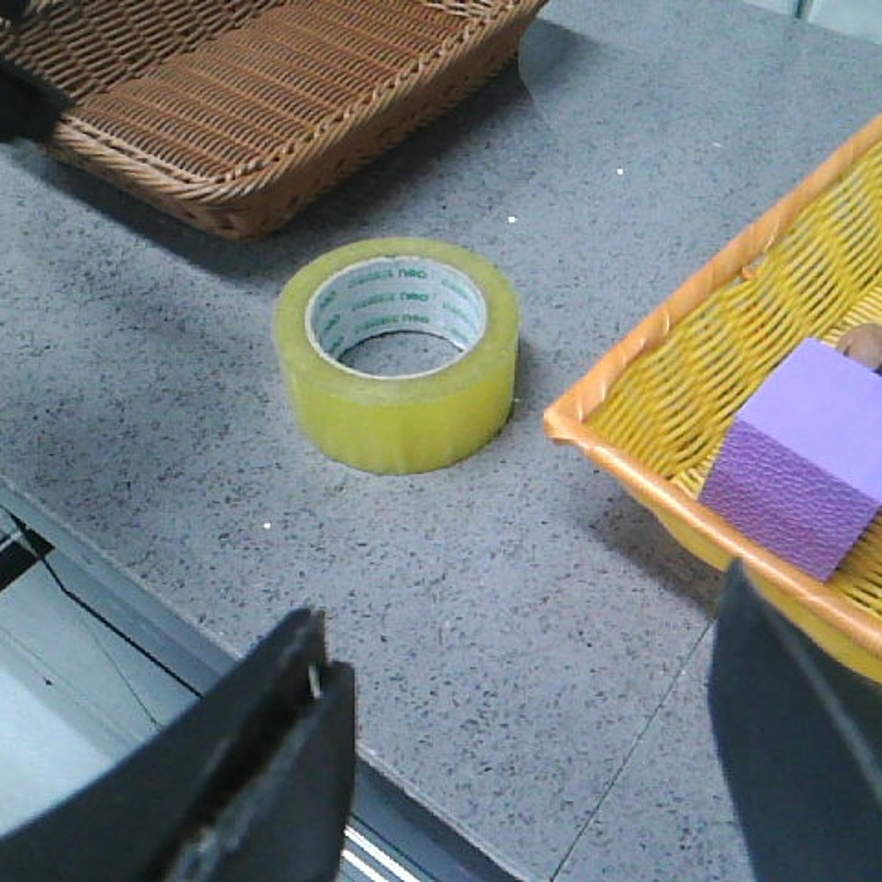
(1) gripper aperture needed for the yellow tape roll at pixel (407,423), in cm? Tell me briefly.
Solution: 10.1 cm wide.
(2) The yellow tape roll at pixel (407,423) and the purple block at pixel (827,436): distance, in cm? Tell me briefly.
Solution: About 16.7 cm.
